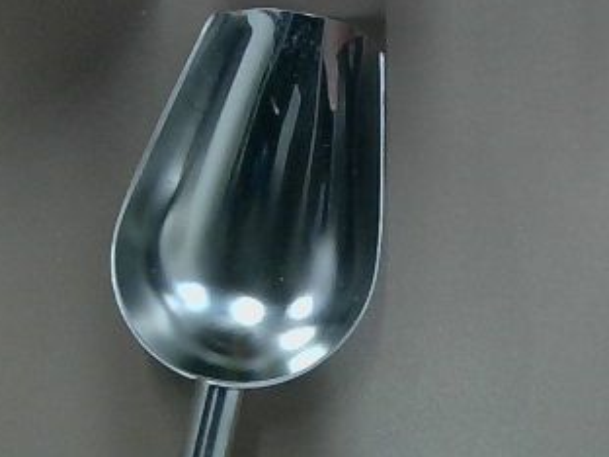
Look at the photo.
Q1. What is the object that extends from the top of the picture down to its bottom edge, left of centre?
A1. It is a shiny metal scoop with a handle.

Q2. What's the depth to the spot at pixel (28, 370)? Answer in metres. Digits only.
A2. 0.391

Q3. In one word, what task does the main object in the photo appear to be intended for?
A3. Scooping

Q4. How far is the metal scoop at (252, 229) from where the picture was taken? Answer in metres. Digits only.
A4. 0.341

Q5. What's the depth of the spot at pixel (553, 327) in this frame? Answer in metres. Digits only.
A5. 0.361

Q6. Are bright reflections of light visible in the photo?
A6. Yes, they are.

